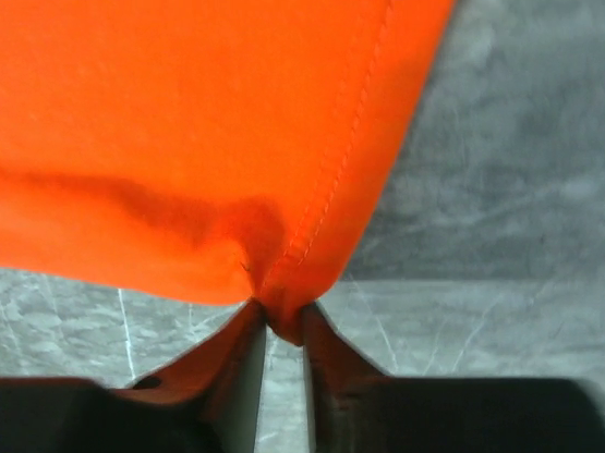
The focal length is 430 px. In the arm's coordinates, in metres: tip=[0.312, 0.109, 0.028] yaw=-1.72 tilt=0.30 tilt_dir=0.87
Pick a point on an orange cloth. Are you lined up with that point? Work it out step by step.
Orange cloth: pixel (186, 147)
Going straight down, the gripper lands at: (283, 305)
Offset right in the picture ≈ -0.032 m
Offset up in the picture ≈ 0.051 m
Picture right, in the arm's axes = (cos(yaw), sin(yaw)) = (cos(-1.72), sin(-1.72)) = (-0.149, -0.989)
Picture up, in the arm's axes = (-sin(yaw), cos(yaw)) = (0.989, -0.149)
Move = offset right · picture right + offset up · picture up = -0.032 · (-0.149, -0.989) + 0.051 · (0.989, -0.149) = (0.055, 0.024) m
Goal = tip + move = (0.312, 0.109) + (0.055, 0.024) = (0.367, 0.133) m
Distance to move = √(0.055² + 0.024²) = 0.060 m
Lined up (within 0.02 m)? 0.060 ≥ 0.02, so no
